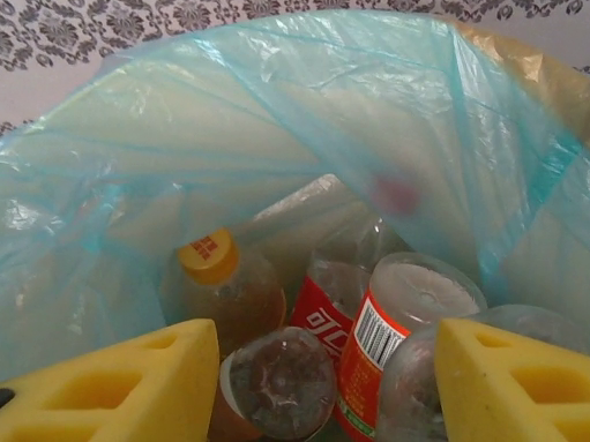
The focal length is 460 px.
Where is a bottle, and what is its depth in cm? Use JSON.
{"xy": [413, 291], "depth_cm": 22.6}
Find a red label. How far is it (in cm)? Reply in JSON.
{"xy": [316, 315], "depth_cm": 27.2}
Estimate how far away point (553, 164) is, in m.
0.186
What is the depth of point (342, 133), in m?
0.237
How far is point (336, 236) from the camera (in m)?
0.278
